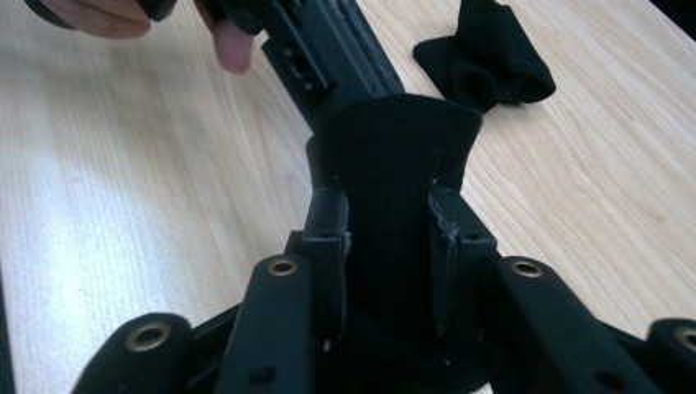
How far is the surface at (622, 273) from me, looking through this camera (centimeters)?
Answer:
21.3 cm
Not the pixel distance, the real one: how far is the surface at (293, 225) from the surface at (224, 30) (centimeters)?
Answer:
9.5 cm
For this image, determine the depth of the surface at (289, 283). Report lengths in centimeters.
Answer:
6.6 cm
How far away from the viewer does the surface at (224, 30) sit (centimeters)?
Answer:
11.5 cm
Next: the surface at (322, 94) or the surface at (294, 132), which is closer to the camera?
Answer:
The surface at (322, 94)
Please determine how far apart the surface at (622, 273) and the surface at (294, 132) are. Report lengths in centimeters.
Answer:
21.4 cm
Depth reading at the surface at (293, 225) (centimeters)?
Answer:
17.9 cm
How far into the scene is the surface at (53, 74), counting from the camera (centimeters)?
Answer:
18.6 cm
